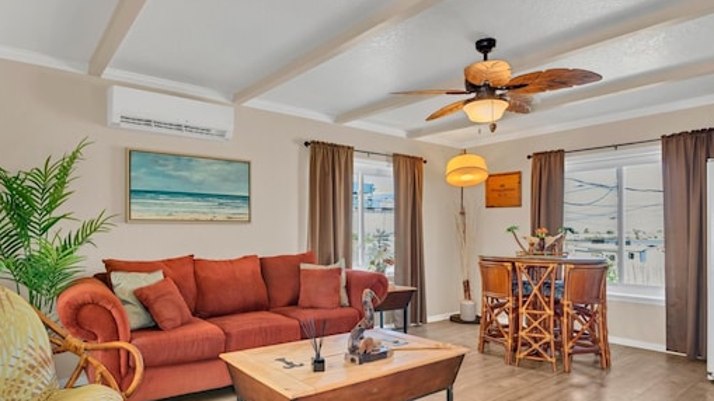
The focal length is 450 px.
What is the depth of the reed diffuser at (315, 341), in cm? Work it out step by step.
Endpoints: (313, 319), (313, 371)
True span ~ 26.0 cm
Apparent span = 371 - 319 = 52 px
Depth = focal length * true span / apparent span = 450 * 26.0 / 52 = 225.0 cm
